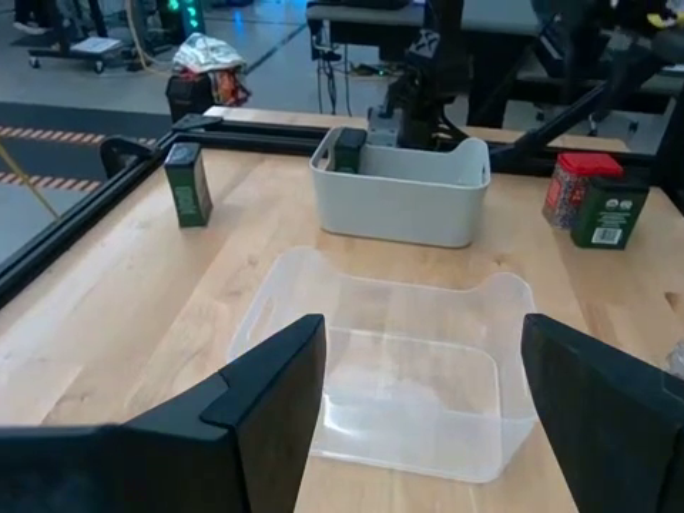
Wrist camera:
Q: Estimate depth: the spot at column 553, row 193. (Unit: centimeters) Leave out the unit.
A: 54.7
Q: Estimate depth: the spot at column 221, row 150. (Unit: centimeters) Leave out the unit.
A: 72.2
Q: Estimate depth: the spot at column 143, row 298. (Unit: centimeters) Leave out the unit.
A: 45.1
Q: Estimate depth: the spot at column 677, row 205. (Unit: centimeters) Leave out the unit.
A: 59.3
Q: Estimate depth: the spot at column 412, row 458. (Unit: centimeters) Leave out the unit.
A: 31.5
